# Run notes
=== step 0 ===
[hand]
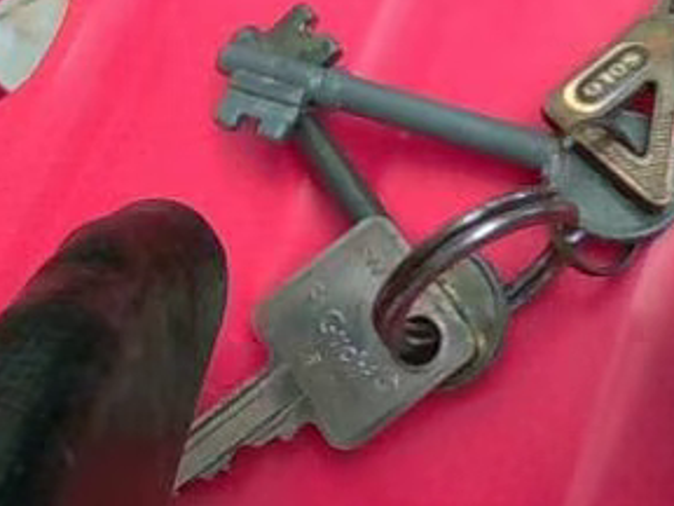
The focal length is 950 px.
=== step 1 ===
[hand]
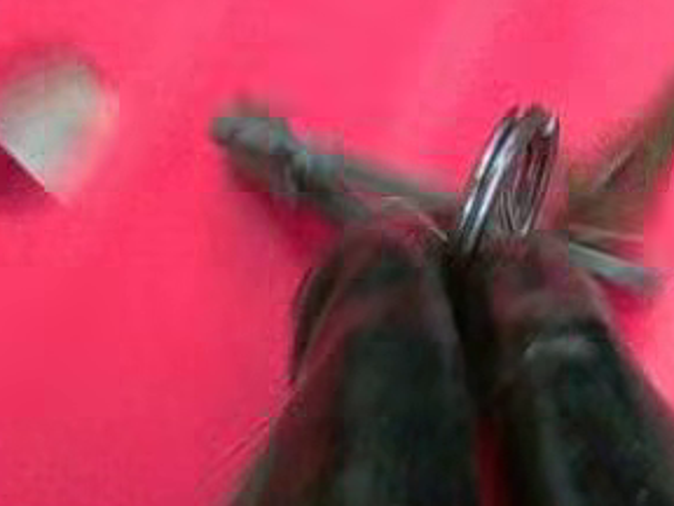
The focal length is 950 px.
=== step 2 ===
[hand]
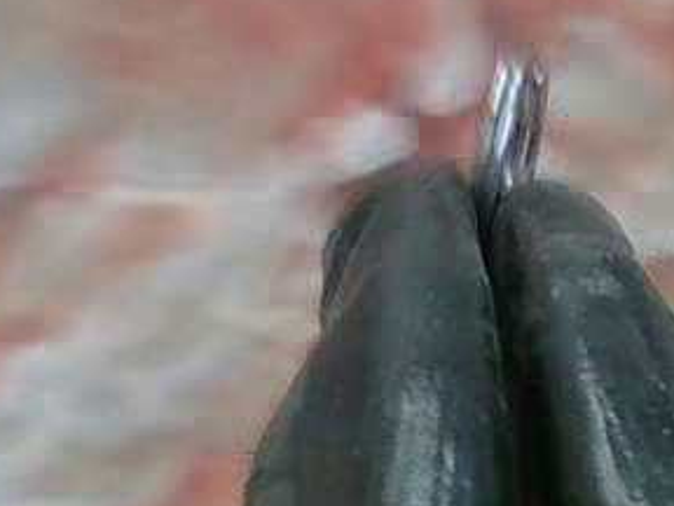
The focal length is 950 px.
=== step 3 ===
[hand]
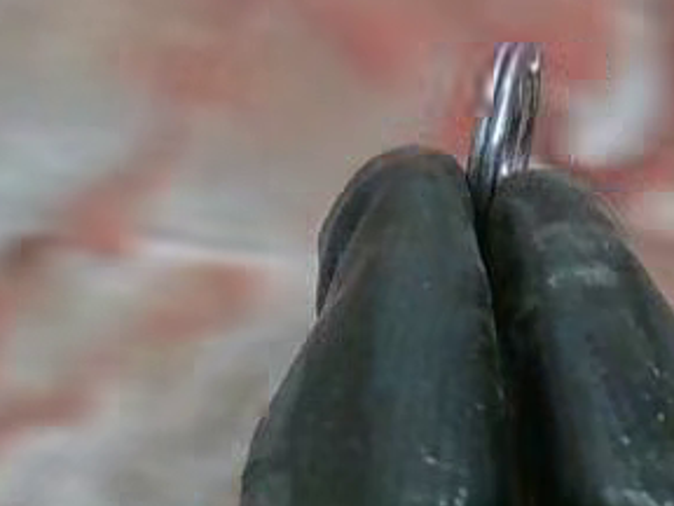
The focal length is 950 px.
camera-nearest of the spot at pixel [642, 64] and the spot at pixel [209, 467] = The spot at pixel [642, 64]
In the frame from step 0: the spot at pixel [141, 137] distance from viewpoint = 14 centimetres
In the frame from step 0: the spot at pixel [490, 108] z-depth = 12 centimetres
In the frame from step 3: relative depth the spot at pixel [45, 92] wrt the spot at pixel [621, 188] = -4 centimetres
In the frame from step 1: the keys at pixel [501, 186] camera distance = 10 centimetres
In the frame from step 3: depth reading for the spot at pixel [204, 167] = 22 centimetres
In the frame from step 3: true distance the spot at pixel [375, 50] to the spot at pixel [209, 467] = 12 centimetres
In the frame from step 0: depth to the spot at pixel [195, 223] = 10 centimetres
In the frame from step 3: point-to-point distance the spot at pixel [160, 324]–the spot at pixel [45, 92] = 6 centimetres
